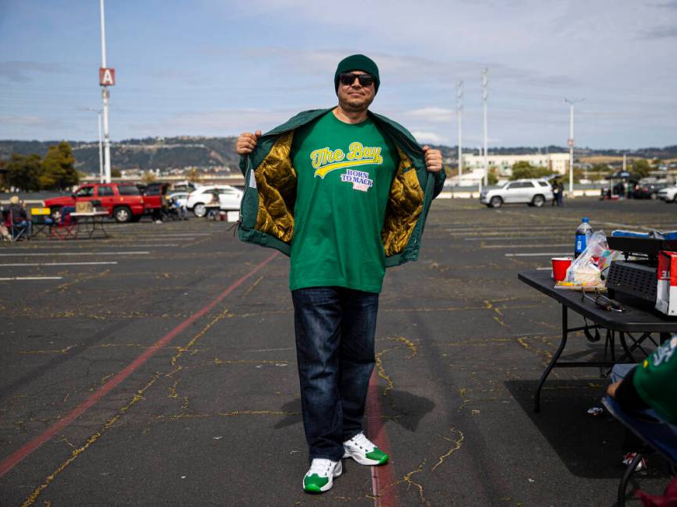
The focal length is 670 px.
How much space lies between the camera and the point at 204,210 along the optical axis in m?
33.8

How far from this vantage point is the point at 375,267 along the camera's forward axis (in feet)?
11.7

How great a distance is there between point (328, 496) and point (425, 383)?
2.00 meters

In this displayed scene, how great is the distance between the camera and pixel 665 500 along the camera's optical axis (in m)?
1.81

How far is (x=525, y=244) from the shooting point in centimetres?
1642

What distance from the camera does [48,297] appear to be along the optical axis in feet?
31.7

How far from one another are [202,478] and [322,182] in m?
1.68

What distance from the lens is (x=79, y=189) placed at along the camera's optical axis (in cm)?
2979

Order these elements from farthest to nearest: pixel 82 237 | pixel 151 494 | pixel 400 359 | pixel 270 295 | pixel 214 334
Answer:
pixel 82 237
pixel 270 295
pixel 214 334
pixel 400 359
pixel 151 494

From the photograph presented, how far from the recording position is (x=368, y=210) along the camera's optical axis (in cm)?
352

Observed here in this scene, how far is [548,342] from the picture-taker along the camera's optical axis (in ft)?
21.1

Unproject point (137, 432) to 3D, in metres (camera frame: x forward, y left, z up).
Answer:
(4.25, 1.26, -1.13)

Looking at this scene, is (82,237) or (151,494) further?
(82,237)

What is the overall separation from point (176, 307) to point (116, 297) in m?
1.33

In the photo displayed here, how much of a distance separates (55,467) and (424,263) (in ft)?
32.6

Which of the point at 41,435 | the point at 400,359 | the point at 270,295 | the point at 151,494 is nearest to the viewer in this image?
the point at 151,494

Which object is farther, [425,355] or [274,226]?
[425,355]

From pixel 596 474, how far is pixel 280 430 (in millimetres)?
1873

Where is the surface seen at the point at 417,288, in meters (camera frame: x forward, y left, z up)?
(10.00, -1.17, -0.52)

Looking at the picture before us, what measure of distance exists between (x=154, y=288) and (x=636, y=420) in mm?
8779

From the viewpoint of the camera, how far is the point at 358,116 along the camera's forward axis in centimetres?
361

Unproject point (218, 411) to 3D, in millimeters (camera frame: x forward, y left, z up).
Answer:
(4630, 828, -1085)

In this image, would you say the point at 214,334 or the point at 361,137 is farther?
the point at 214,334
